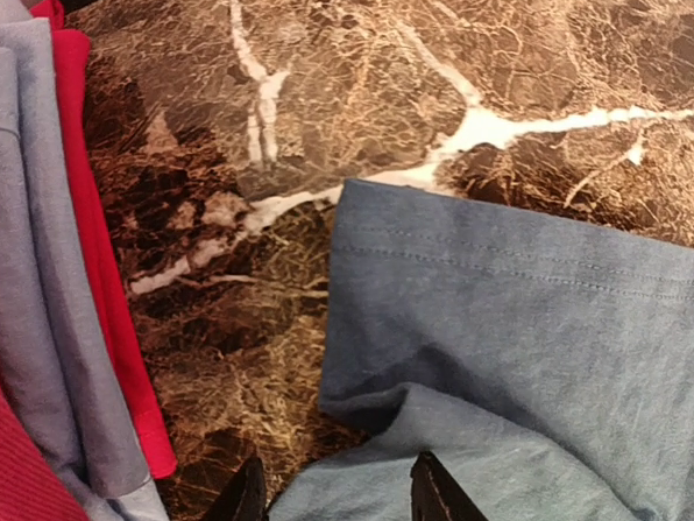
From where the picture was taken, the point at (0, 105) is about 7.9 centimeters away.
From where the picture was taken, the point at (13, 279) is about 8.2 centimeters away.
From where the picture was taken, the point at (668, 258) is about 10.9 centimeters away.
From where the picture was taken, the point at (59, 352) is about 9.0 centimeters away.
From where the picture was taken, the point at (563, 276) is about 11.3 centimeters away.
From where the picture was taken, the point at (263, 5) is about 11.6 centimeters away.
